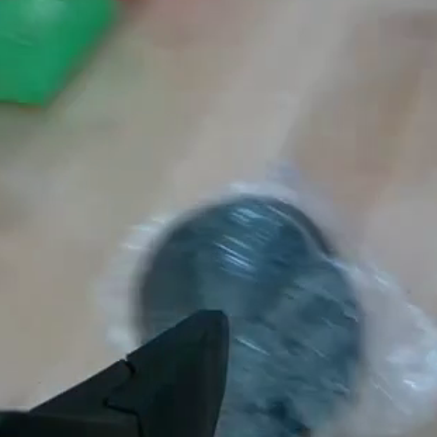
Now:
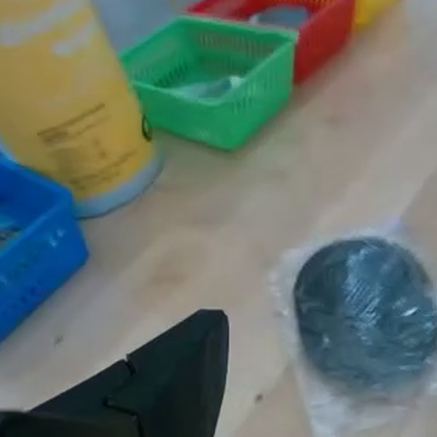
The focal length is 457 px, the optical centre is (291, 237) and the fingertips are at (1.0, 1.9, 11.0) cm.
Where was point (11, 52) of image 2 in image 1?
out of view
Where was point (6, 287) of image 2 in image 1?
out of view
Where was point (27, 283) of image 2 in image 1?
out of view
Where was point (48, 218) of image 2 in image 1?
out of view
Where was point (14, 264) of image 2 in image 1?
out of view
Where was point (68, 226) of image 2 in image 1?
out of view
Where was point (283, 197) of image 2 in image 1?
[111, 160]
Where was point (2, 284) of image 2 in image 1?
out of view
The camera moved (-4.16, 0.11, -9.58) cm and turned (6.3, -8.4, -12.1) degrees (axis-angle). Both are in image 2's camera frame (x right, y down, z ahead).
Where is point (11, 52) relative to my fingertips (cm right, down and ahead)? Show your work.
Same point in image 1: out of view, so can't triangulate
Depth by eye ~ 26.6 cm
Right of the camera ~ -16.5 cm
Down from the camera ~ -10.9 cm
From the fingertips = (right, down, depth) - fingertips = (-16.5, -10.9, 26.6) - (1.0, 1.9, 11.0) = (-17.5, -12.8, 15.6) cm
If I closed now, would that point be between the fingertips? no
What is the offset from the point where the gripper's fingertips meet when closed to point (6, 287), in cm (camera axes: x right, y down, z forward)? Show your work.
Same point in image 1: out of view, so can't triangulate
Depth by eye ~ 28.6 cm
Right of the camera ~ -18.1 cm
Down from the camera ~ 3.1 cm
From the fingertips = (right, down, depth) - fingertips = (-18.1, 3.1, 28.6) - (1.0, 1.9, 11.0) = (-19.1, 1.2, 17.6) cm
If I closed now, would that point be between the fingertips? no
